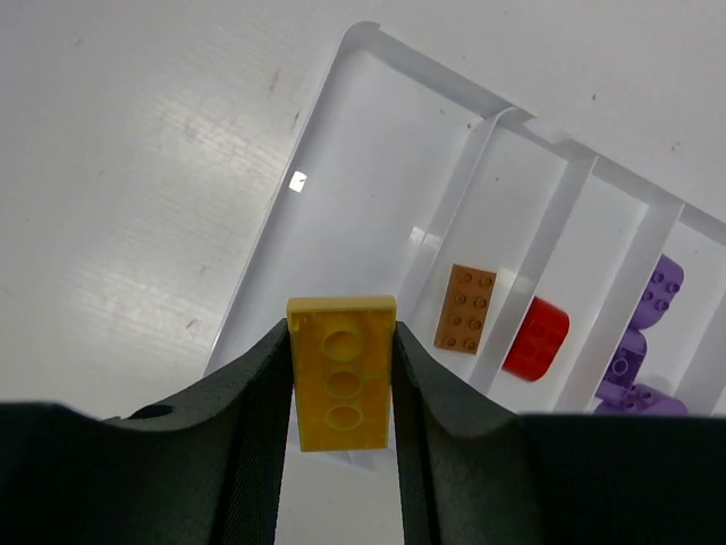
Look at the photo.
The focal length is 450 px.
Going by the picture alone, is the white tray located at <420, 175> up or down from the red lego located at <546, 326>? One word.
up
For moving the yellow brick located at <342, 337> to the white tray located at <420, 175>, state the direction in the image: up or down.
up
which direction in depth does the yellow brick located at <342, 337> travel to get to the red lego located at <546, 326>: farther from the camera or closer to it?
farther
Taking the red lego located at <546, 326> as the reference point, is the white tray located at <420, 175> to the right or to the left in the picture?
left
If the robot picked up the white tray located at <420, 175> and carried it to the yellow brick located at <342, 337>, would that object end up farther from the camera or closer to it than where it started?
closer
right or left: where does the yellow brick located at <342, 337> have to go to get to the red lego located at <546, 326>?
right
